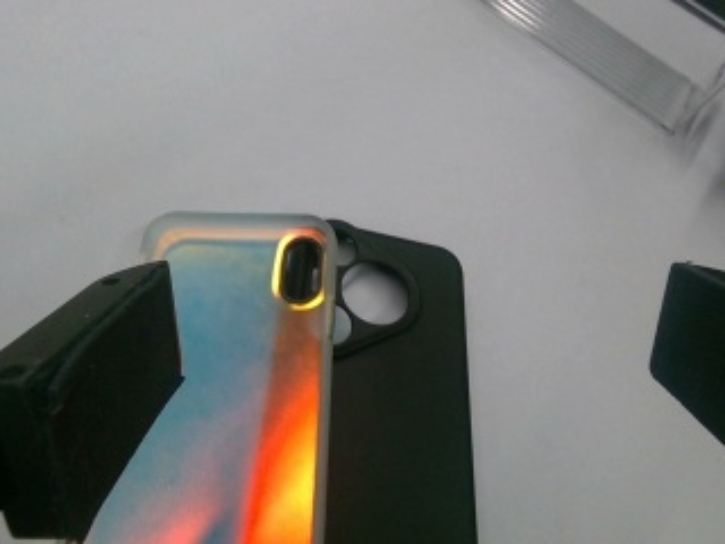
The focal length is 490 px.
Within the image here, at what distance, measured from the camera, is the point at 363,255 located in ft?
0.691

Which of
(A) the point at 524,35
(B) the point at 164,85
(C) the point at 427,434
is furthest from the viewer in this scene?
(A) the point at 524,35

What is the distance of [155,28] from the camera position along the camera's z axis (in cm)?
26.3

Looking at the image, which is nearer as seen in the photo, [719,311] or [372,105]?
[719,311]

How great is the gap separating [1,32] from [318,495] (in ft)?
0.837

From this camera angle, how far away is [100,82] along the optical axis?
0.234 meters

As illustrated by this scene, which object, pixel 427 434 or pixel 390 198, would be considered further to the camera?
pixel 390 198

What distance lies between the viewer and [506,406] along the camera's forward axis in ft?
0.677

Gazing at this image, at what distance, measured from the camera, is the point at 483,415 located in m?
0.201

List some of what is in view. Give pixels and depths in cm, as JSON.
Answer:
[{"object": "black phone case", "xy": [397, 397], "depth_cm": 18.3}, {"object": "tray", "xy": [630, 51], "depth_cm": 39.9}, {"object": "translucent phone case", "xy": [245, 420], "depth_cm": 17.2}]

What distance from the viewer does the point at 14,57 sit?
0.227 meters

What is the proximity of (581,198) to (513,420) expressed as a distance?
5.98 inches

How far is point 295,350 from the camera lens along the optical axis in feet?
0.601

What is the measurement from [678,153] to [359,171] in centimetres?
24.6

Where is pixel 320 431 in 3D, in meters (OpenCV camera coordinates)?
(-0.014, 0.055, 0.168)

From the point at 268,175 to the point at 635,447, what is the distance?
0.676ft

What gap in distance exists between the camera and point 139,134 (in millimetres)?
225

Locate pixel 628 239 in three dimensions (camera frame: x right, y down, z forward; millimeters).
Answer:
(154, -19, 283)
